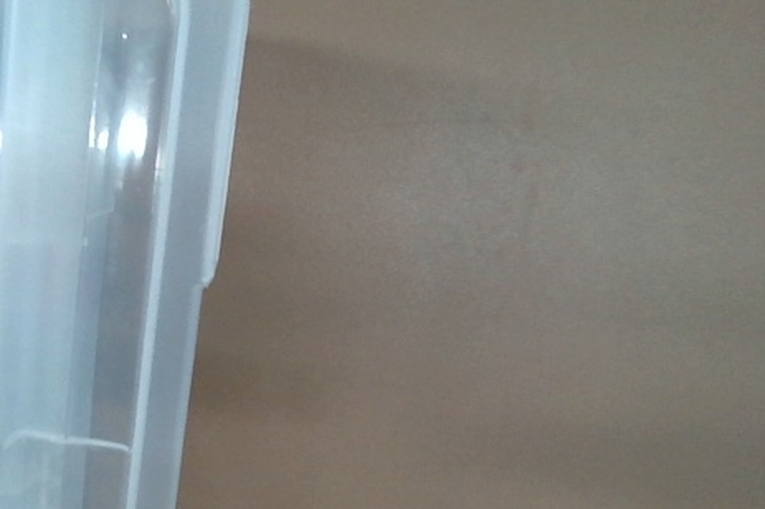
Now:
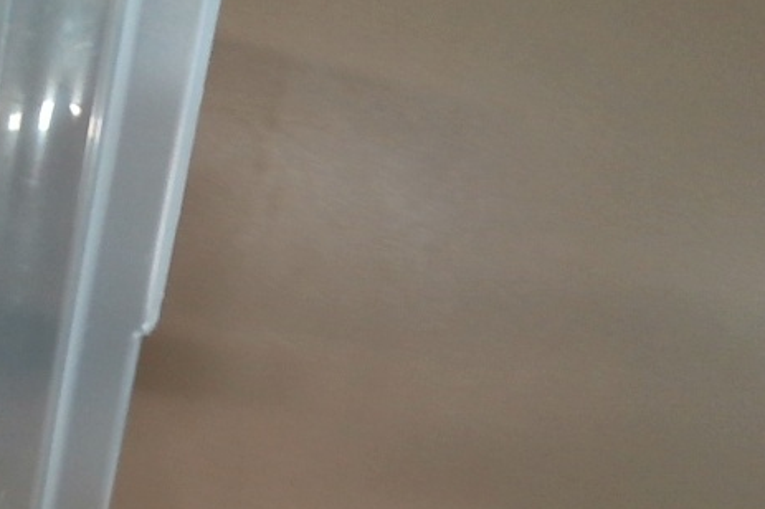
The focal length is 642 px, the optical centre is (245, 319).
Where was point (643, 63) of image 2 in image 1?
out of view
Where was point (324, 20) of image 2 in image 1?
[569, 31]
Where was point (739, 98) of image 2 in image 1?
out of view
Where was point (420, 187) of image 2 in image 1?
[671, 170]
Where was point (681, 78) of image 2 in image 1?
out of view
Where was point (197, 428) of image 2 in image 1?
[467, 411]
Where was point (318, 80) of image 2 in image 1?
[565, 84]
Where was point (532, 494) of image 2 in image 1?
out of view
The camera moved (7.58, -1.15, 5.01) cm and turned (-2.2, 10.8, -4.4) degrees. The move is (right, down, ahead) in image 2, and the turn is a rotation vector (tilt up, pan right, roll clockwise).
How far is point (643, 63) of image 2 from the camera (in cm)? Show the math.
Same point in image 1: out of view, so can't triangulate
Depth by eye ≈ 30.7 cm
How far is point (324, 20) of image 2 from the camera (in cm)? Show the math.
Same point in image 1: (569, 31)
Lens distortion: small
Without the rotation = (569, 31) rotated by (2.2, -10.8, 4.4) degrees = (453, 44)
Shift in x = 453 − 324 = 129 px
Pixels from centre = 453 − 245 = 208 px
Depth = (focal length × move right − pixels from centre × move ahead) ÷ shift = (642 × 7.58 − 208 × 5.01) ÷ 129 = (4866.36 − 1042.08) ÷ 129 = 3824.28 ÷ 129 = 29.6 cm
